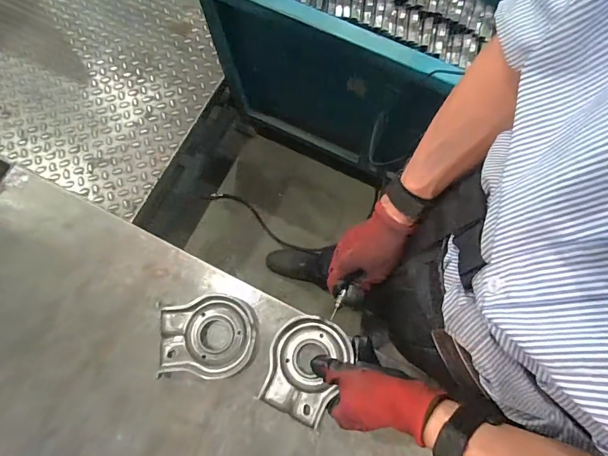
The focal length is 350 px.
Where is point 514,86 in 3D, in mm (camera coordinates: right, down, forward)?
(190, -129, 321)

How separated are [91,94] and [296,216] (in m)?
0.749

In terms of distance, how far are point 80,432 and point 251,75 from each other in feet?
2.959

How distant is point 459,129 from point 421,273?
6.17 inches

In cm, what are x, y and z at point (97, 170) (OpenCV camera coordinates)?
(-58.6, -16.4, 100.4)

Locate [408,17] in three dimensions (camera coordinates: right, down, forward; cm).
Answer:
(31.7, -63.8, 107.4)

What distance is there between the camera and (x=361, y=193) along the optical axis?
4.587ft

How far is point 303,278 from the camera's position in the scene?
1.237 m

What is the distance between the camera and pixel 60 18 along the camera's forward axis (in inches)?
43.80

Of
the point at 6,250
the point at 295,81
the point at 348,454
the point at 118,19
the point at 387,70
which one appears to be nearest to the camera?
the point at 348,454

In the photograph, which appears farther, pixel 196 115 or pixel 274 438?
pixel 196 115

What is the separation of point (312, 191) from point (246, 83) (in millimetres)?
471

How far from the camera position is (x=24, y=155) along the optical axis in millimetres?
1015

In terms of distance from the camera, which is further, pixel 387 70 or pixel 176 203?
pixel 176 203

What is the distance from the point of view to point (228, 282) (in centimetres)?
49.1

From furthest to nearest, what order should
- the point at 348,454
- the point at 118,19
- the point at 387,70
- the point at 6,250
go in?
the point at 118,19 > the point at 387,70 > the point at 6,250 > the point at 348,454

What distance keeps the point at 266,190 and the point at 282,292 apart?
38.7cm

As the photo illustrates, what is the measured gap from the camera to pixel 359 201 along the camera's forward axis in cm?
139.3

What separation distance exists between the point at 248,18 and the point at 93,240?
22.98 inches

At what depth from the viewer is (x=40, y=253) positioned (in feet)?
1.670

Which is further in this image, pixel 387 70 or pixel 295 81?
pixel 295 81

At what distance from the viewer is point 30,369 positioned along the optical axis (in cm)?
47.4

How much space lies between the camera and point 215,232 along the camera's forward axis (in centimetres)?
125.3
